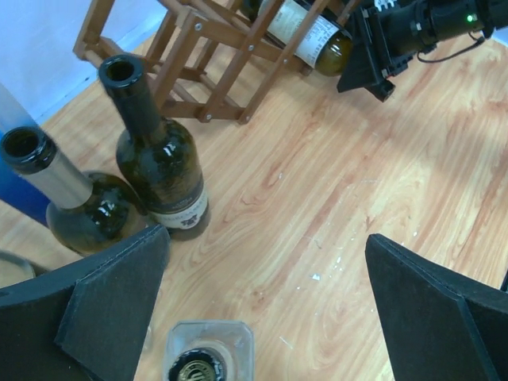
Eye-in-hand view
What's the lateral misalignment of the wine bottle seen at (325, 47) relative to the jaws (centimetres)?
right 8cm
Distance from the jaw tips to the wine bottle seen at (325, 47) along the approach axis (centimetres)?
40cm
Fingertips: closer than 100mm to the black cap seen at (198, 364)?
yes
